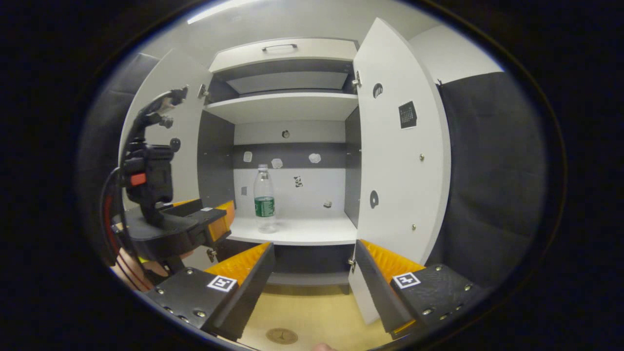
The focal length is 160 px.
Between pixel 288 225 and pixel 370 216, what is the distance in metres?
0.29

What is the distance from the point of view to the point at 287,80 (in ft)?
1.70

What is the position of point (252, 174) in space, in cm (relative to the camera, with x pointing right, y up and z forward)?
(-26.2, 2.5, 64.1)

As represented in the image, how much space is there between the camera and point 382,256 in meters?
0.10

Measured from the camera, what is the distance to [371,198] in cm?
33.3

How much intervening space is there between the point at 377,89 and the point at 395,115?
105mm

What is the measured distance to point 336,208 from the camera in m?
0.68

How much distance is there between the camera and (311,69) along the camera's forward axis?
0.43 m

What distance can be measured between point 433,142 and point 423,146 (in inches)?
0.76

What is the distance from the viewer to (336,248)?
673 mm

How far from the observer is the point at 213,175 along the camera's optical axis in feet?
1.54

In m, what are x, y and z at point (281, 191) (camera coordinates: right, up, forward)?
(-0.136, -0.058, 0.659)

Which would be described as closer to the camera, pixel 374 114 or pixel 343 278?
pixel 374 114

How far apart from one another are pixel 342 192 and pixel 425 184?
1.721 ft

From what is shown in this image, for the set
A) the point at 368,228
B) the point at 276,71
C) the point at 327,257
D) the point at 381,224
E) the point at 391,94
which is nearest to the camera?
the point at 391,94

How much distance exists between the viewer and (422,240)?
150 mm

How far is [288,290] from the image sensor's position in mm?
507

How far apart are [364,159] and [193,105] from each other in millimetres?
493

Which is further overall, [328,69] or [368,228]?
[328,69]

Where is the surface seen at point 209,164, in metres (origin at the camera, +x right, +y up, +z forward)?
(-0.346, 0.059, 0.441)

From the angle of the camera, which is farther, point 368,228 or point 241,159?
point 241,159

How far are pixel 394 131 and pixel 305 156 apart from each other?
0.46m

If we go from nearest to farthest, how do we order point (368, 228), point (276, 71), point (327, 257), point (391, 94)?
1. point (391, 94)
2. point (368, 228)
3. point (276, 71)
4. point (327, 257)
